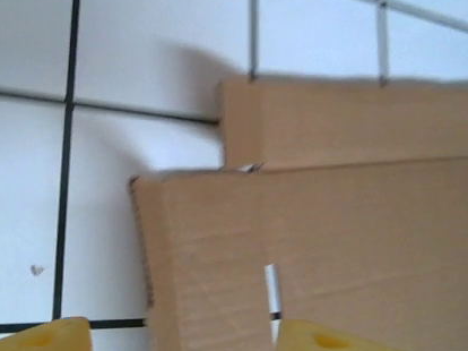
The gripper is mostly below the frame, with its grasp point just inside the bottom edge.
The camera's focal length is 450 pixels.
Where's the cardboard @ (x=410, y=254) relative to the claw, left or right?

right

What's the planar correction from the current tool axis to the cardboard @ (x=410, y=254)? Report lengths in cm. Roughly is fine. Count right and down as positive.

[15, 10]

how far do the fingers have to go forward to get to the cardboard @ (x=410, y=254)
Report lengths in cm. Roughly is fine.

16

